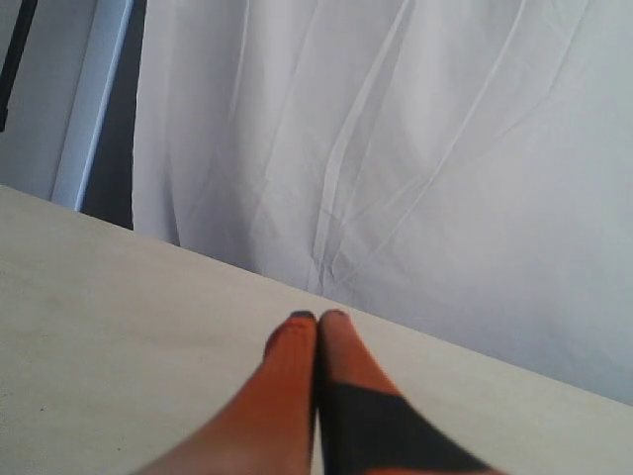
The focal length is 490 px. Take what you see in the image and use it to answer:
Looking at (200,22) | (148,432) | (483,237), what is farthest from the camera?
(483,237)

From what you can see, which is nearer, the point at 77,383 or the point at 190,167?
the point at 77,383

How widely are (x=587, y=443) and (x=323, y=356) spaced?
2.128 ft

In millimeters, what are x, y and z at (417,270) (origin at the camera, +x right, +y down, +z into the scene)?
(181, 98, 859)

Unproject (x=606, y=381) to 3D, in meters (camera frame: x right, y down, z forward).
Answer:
(0.530, 0.302, 0.894)

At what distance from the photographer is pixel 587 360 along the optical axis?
887 mm

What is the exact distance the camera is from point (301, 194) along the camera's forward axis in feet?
2.67

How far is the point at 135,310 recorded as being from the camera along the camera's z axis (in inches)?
20.67

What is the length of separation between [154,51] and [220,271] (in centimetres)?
36.2

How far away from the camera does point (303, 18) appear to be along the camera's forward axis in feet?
2.41

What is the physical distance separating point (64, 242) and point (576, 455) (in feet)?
2.15

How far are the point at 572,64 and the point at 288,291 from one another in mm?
557

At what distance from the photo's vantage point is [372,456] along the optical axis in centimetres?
6.2

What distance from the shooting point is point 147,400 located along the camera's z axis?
1.352ft

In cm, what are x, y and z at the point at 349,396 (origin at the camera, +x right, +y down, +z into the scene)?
(0.6, 2.9, 7.9)

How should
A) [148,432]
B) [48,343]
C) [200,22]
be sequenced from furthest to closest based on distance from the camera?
[200,22] > [48,343] > [148,432]

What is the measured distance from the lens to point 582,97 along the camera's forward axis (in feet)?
2.53

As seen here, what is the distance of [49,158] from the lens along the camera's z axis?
2.907 feet

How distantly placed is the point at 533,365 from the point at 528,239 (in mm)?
241

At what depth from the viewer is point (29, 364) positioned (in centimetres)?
40.3

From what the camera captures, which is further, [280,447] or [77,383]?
[77,383]

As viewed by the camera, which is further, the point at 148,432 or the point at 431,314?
the point at 431,314

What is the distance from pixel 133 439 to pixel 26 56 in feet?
2.34
